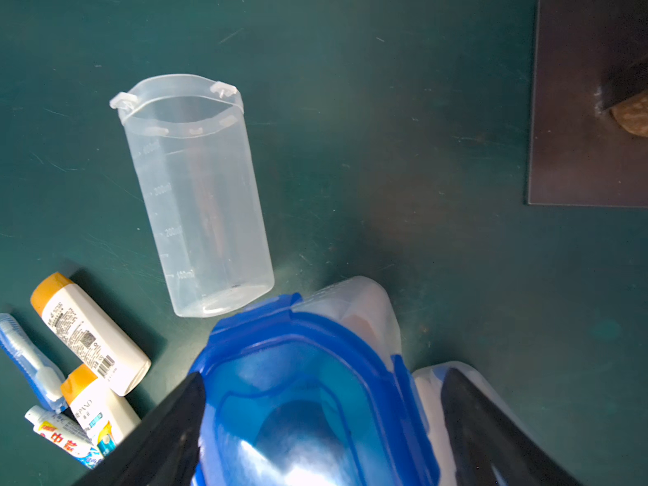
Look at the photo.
The axial distance from the jaws to the cap near [56, 281] is 0.137 meters.
The left/right gap between the gripper fingers and the cap near [56, 281] measures 0.234 meters left.
